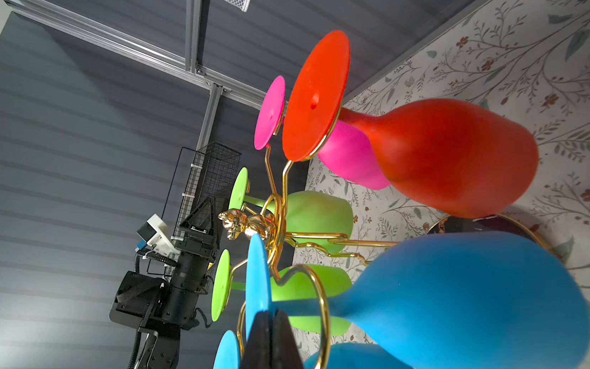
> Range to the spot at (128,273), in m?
Looks like 0.367 m.
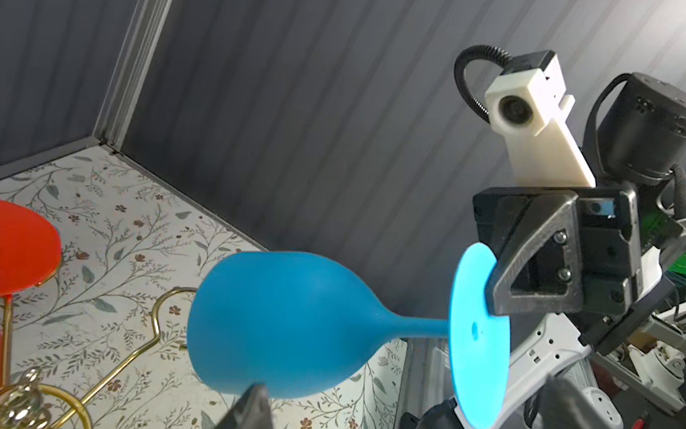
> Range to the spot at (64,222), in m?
Looks like 0.717 m.
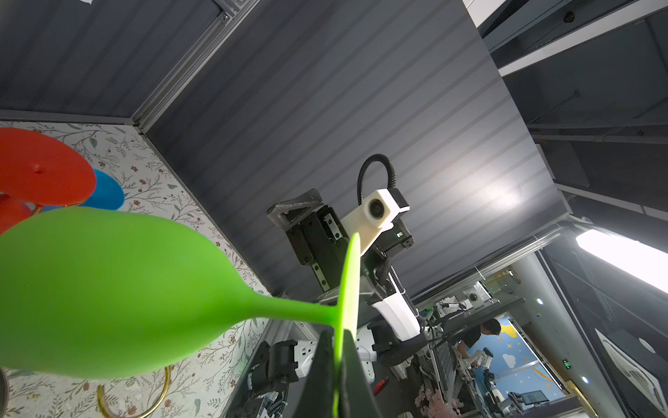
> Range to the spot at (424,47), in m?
Looks like 0.628 m.
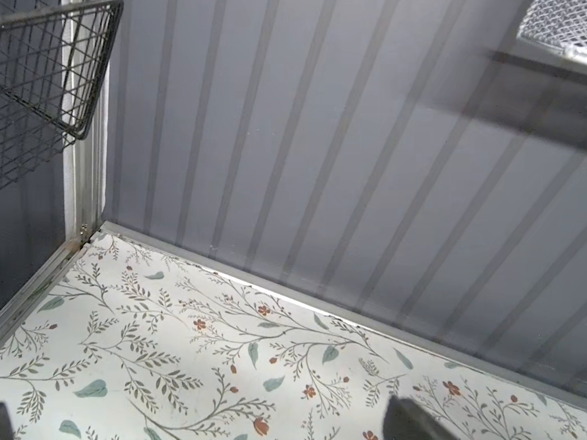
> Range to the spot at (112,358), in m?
Looks like 0.386 m.
